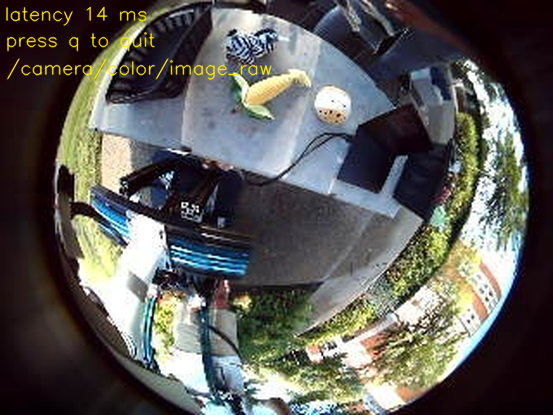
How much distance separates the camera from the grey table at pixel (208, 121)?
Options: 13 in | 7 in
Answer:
13 in
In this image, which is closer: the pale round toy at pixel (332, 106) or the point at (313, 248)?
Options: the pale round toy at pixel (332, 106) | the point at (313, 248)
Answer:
the pale round toy at pixel (332, 106)
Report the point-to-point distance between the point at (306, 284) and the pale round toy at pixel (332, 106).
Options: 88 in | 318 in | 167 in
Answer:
88 in
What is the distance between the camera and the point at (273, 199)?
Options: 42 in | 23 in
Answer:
42 in
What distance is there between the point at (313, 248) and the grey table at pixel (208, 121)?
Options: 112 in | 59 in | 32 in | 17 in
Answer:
59 in
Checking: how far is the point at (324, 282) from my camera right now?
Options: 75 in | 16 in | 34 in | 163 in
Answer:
75 in
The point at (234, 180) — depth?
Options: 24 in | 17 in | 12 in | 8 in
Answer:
24 in
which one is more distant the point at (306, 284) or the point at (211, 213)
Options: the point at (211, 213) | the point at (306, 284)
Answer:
the point at (306, 284)
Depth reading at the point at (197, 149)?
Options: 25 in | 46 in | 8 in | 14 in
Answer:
14 in
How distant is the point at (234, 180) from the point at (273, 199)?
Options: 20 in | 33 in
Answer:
20 in
